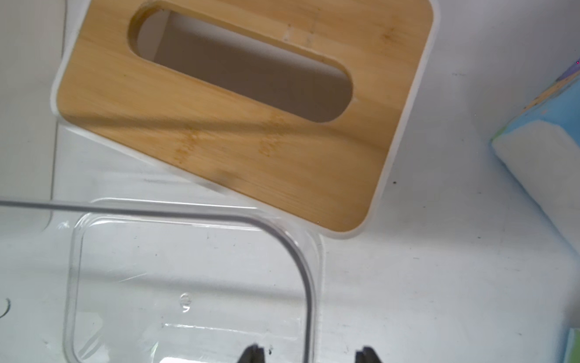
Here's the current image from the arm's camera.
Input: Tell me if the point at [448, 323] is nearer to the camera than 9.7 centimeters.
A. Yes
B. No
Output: B
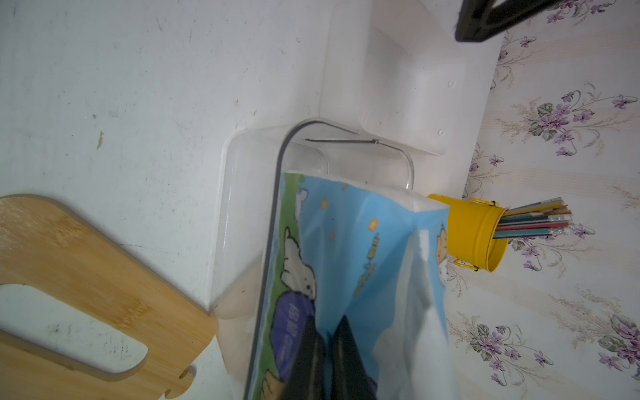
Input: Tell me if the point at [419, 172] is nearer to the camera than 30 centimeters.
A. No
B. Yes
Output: A
